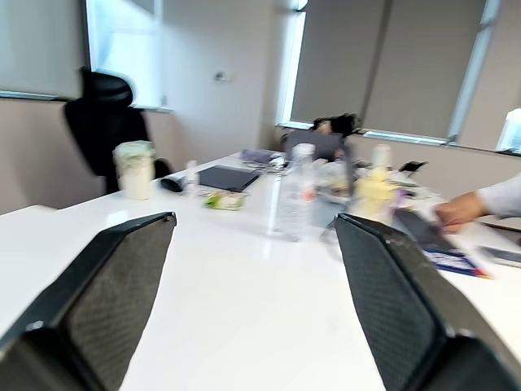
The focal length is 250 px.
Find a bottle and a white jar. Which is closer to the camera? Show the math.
Bottle: at (297, 186), depth ≈ 52.3 cm
White jar: at (134, 156), depth ≈ 64.3 cm
Depths: 52.3 < 64.3
Closer to the camera: bottle
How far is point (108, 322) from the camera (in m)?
0.059
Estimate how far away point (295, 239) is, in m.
0.562
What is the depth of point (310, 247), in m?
0.547
